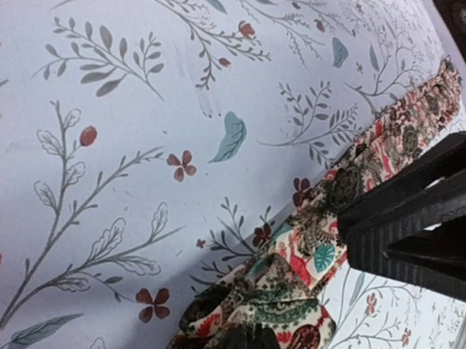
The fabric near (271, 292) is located 2 cm from the end effector's fingertips.
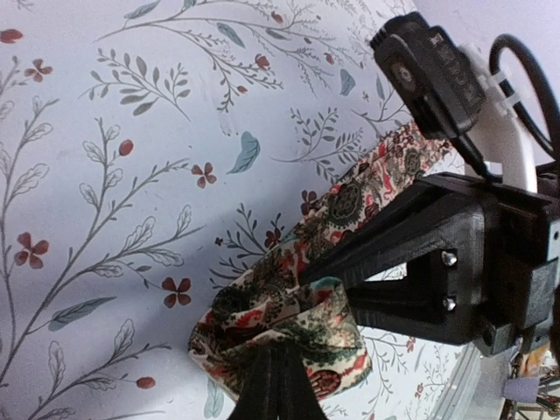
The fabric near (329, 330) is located 2 cm from the end effector's fingertips.
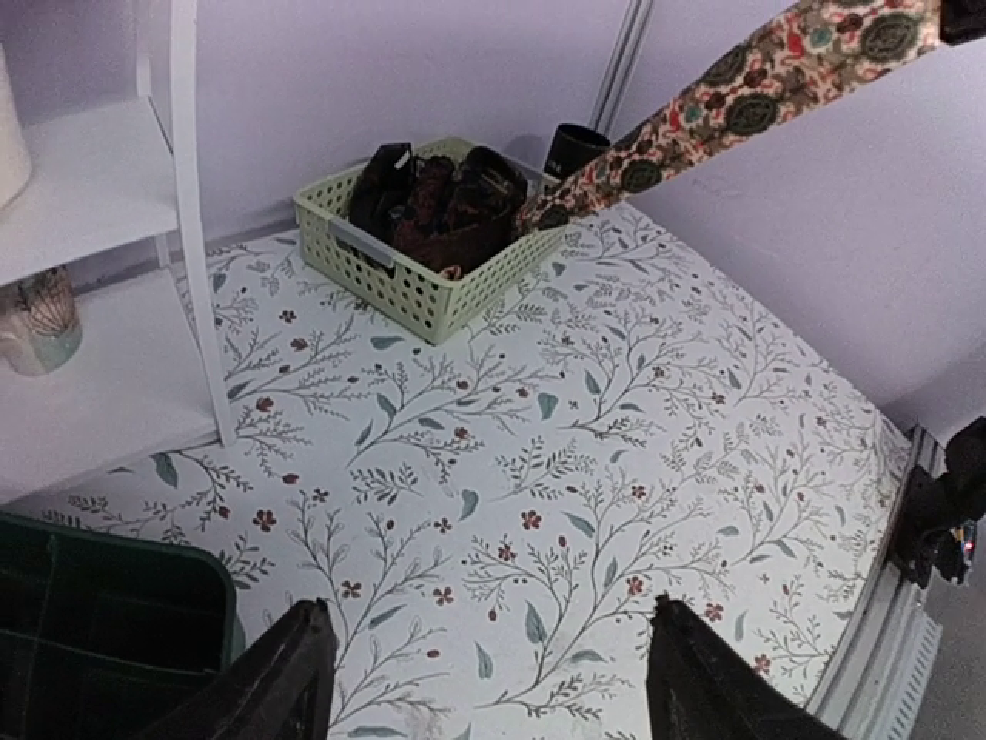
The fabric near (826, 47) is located 35 cm from the end effector's fingertips.
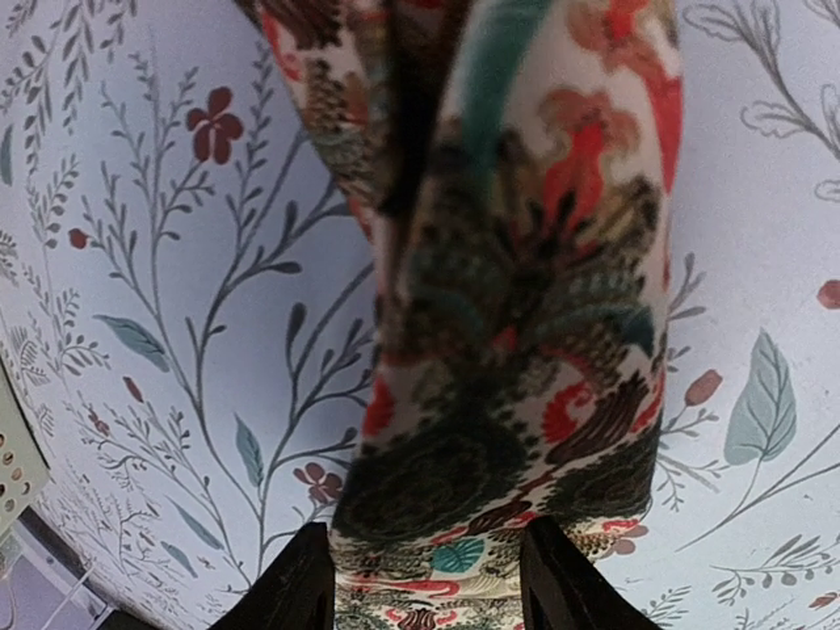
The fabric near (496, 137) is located 9 cm from the end effector's fingertips.
